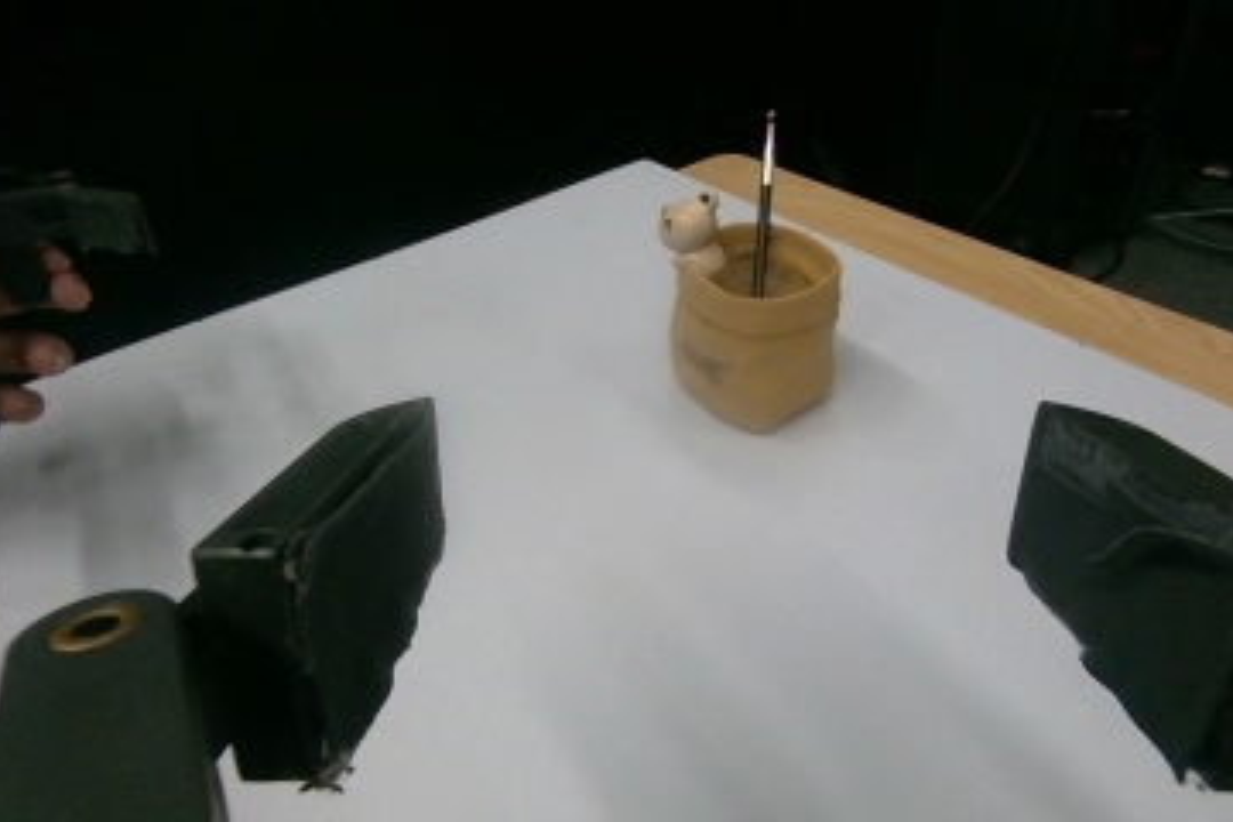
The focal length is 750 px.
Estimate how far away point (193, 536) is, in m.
0.34
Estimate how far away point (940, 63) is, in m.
1.49
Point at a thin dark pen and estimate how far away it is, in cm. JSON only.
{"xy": [765, 176], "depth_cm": 35.7}
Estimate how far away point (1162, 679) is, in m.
0.06
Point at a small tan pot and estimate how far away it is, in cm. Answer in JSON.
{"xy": [755, 327], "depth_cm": 32.3}
